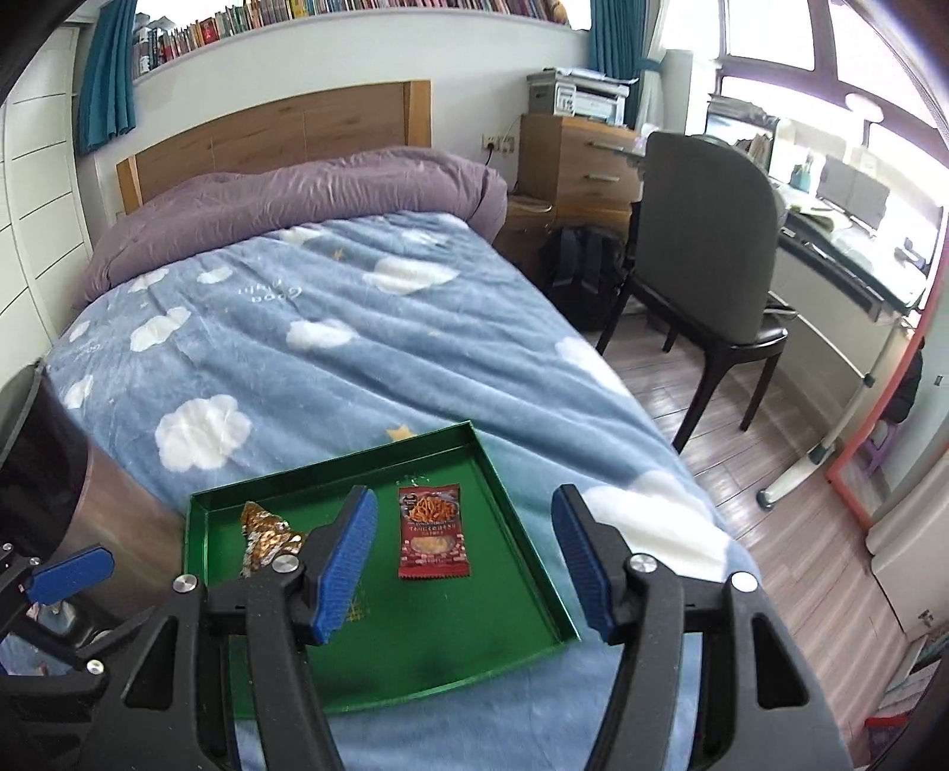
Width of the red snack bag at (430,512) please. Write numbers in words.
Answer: Five centimetres
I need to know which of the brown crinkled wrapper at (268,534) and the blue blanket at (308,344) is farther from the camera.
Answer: The blue blanket
